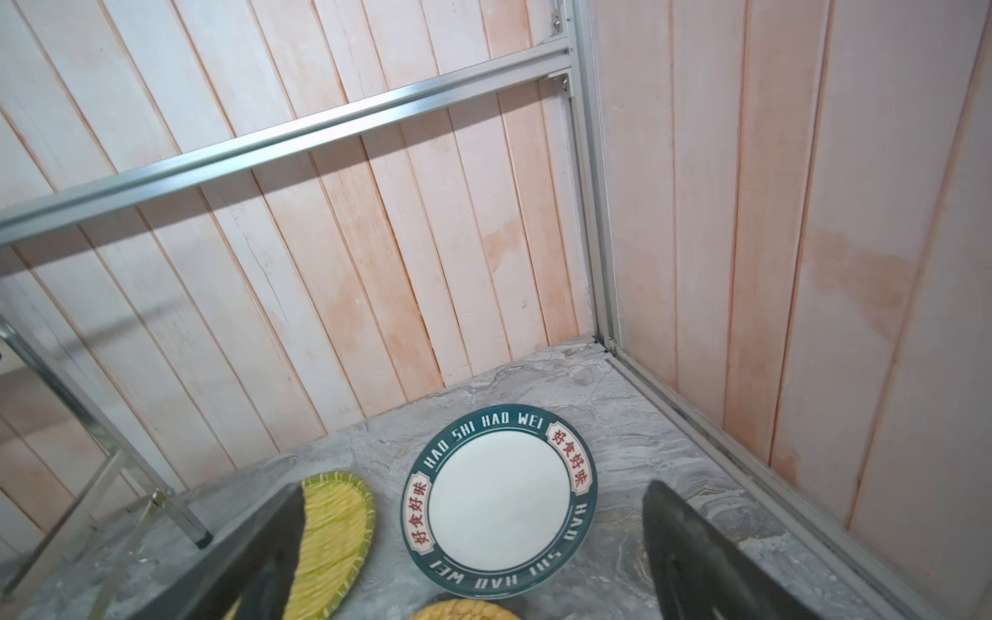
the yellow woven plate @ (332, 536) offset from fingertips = left 160mm, then down 294mm, then forward 172mm
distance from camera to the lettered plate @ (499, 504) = 369mm
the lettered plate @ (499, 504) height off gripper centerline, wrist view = down 253mm
